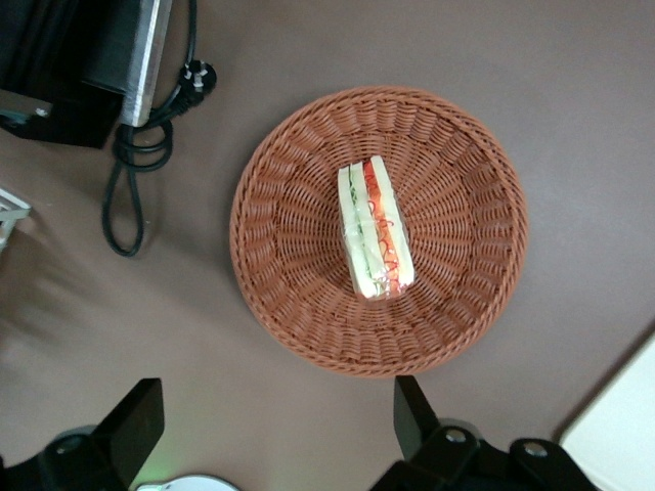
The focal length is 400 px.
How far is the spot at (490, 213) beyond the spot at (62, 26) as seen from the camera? 9.8 cm.
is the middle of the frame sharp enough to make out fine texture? Yes, the middle of the image is in focus and fine texture shows clearly.
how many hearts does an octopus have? An octopus has three hearts.
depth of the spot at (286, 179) 42.7 cm.
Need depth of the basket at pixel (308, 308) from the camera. 45.3 cm.
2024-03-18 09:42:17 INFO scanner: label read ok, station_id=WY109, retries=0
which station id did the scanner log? WY109
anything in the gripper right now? No, nothing
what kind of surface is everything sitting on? It's a plain, smooth greyish-beige surface.
